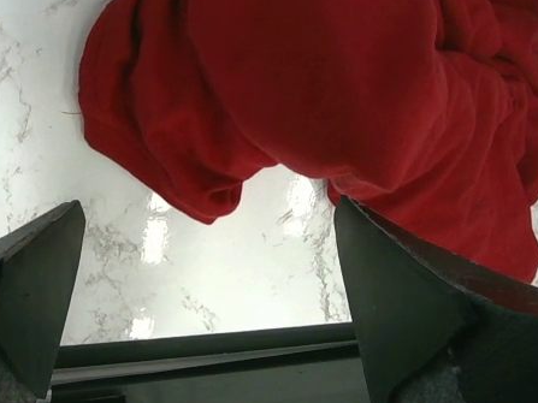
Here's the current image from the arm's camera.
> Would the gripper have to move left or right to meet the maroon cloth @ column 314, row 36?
right
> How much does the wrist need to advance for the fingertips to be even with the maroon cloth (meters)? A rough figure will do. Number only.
0.08
